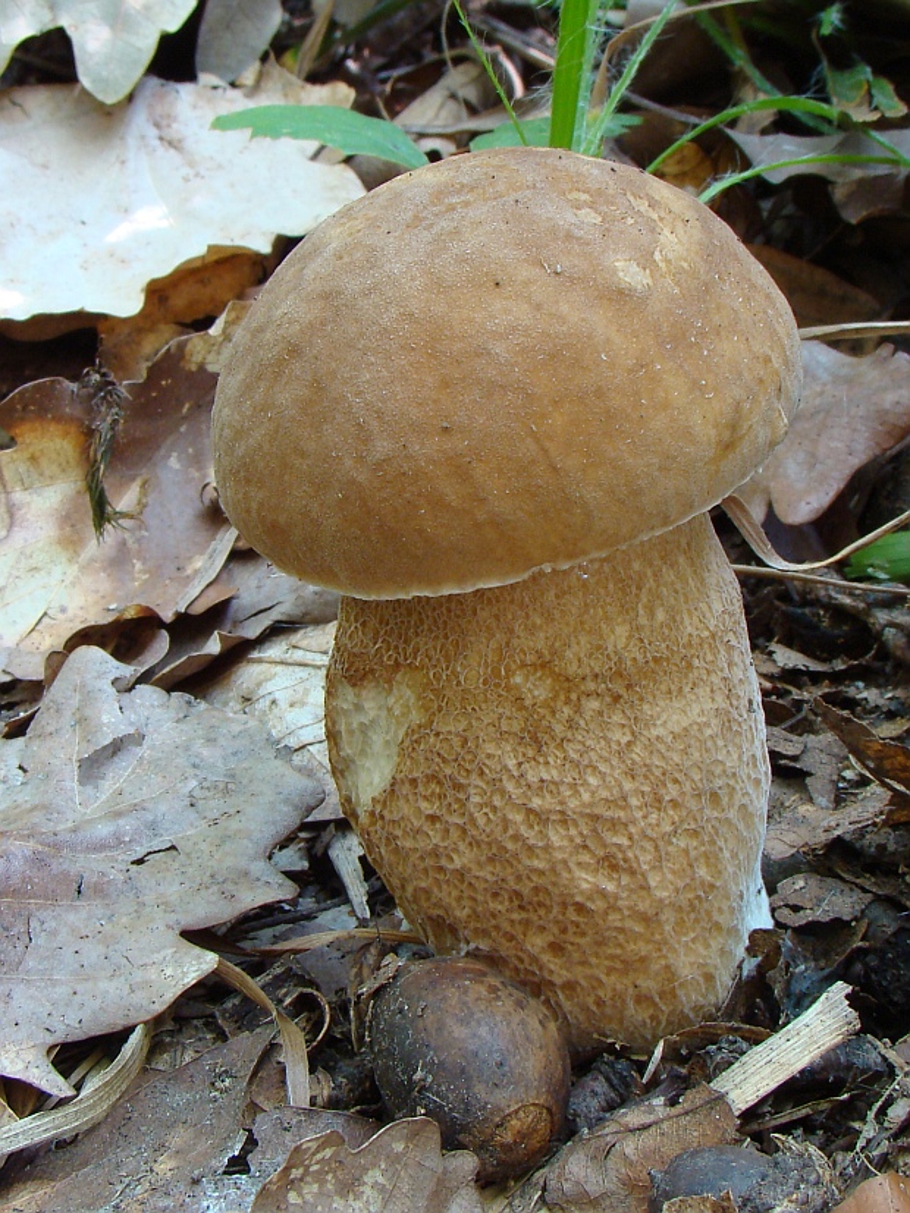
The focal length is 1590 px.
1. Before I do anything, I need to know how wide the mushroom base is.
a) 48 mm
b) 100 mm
a
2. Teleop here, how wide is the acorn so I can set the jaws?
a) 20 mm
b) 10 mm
a
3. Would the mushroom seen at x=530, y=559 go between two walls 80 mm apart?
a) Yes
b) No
a
